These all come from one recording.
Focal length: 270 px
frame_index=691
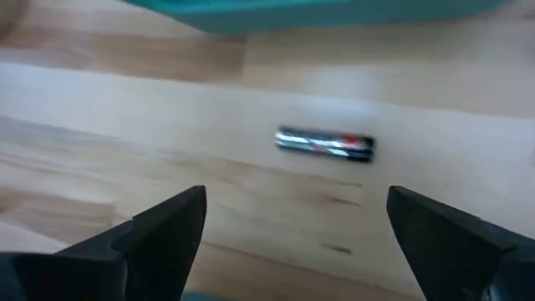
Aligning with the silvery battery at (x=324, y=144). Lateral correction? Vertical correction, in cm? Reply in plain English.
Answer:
Go 1.9 cm to the right and 0.8 cm up.
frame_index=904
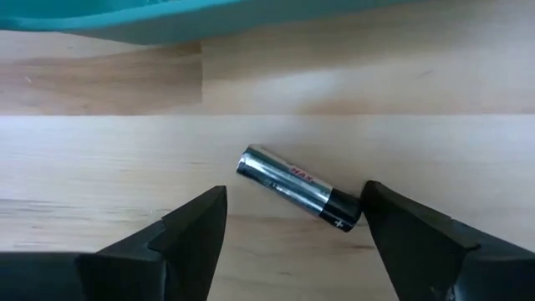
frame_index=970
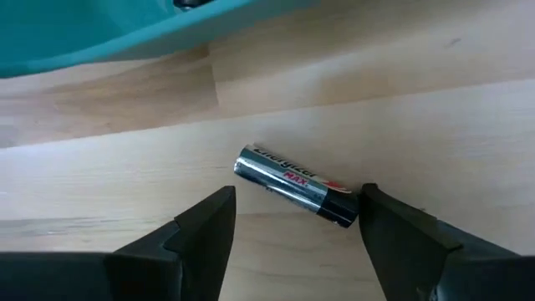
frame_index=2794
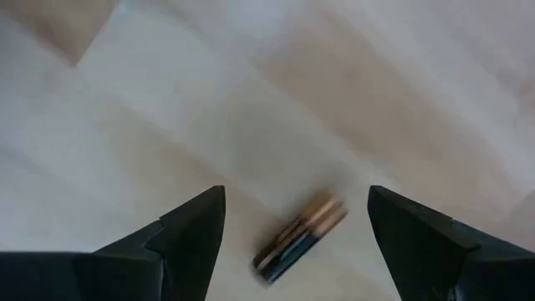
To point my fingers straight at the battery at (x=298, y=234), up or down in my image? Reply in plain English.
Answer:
Go down to aim at the battery at (x=298, y=234).
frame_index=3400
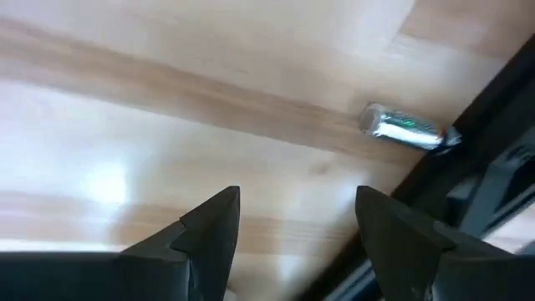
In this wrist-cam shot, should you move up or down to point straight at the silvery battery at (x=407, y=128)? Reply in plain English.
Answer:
Up, in its own frame.
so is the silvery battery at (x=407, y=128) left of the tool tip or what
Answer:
nope
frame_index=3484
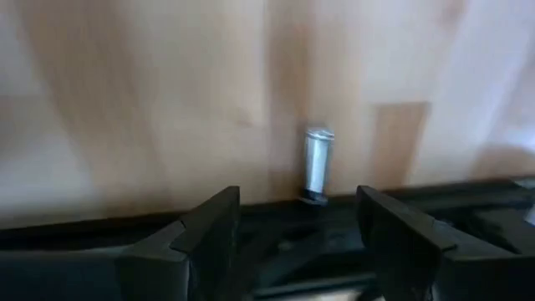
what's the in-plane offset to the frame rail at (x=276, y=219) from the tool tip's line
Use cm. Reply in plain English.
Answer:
Translate 0.7 cm to the left and 3.1 cm down.
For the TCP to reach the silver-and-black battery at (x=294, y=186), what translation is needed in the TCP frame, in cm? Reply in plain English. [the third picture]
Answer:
Go 0.2 cm to the left, 1.1 cm up and 1.1 cm back.
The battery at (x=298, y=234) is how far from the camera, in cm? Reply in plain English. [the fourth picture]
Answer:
Its depth is about 12.0 cm.
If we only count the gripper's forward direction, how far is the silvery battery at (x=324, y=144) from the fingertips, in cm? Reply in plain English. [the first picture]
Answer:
4.4 cm from the fingertips.
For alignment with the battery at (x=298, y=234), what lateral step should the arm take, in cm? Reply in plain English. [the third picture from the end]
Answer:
It's 0.2 cm to the right.
